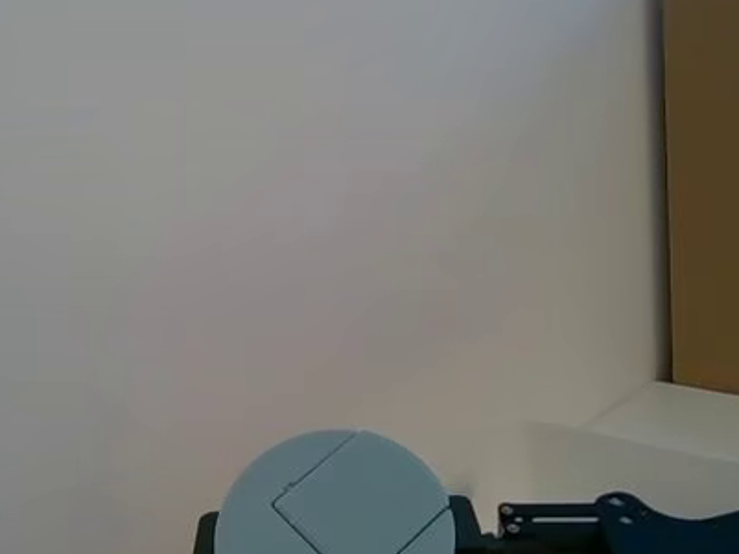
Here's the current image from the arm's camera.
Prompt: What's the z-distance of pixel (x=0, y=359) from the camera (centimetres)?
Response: 41.3 cm

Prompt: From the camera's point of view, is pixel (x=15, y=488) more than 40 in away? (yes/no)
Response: no

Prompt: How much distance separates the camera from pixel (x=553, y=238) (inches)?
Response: 32.1 in

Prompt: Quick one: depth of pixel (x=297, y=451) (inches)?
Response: 6.6 in

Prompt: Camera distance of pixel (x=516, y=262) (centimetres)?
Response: 77.1 cm

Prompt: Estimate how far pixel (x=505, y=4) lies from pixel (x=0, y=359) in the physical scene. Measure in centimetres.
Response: 56.8 cm

